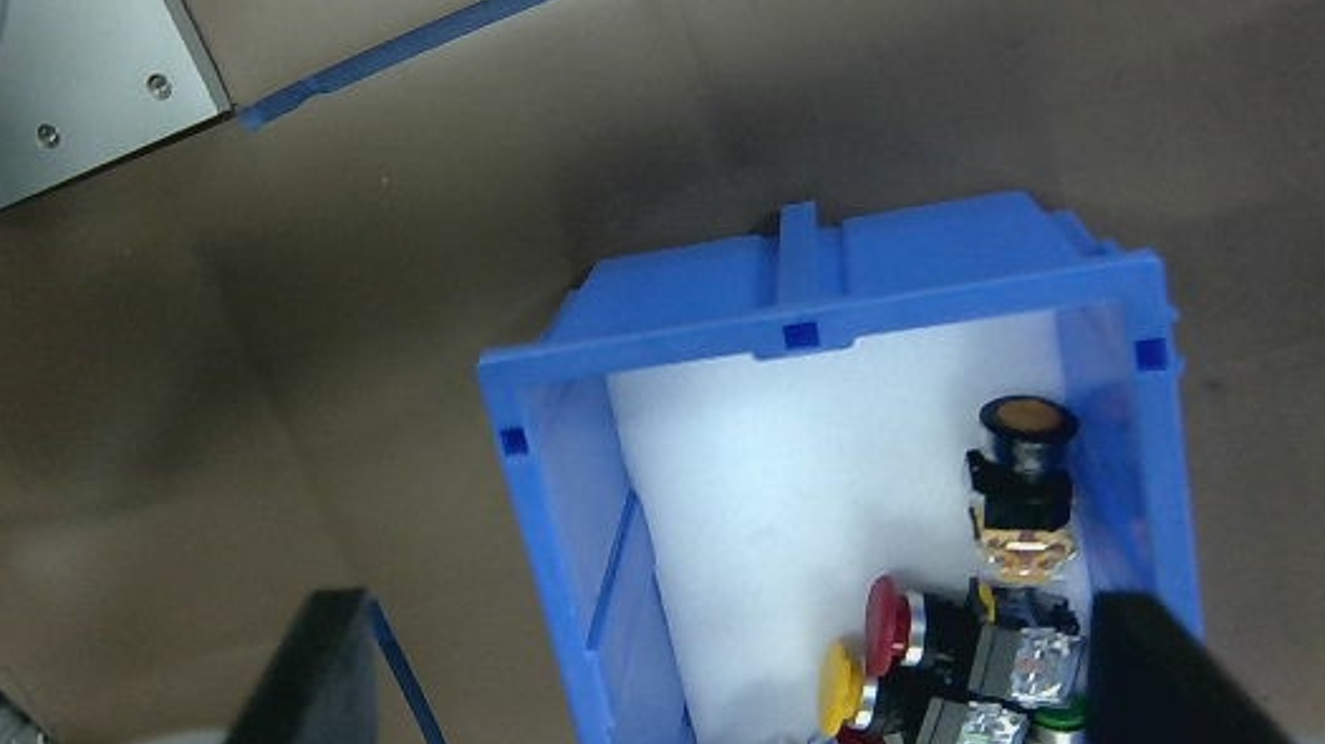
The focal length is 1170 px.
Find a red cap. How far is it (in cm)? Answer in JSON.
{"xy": [889, 619], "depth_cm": 46.0}
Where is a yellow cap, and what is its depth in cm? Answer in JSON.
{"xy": [839, 672], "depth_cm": 48.2}
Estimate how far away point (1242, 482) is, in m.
0.47
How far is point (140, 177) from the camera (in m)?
0.52
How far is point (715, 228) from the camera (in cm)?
47.6
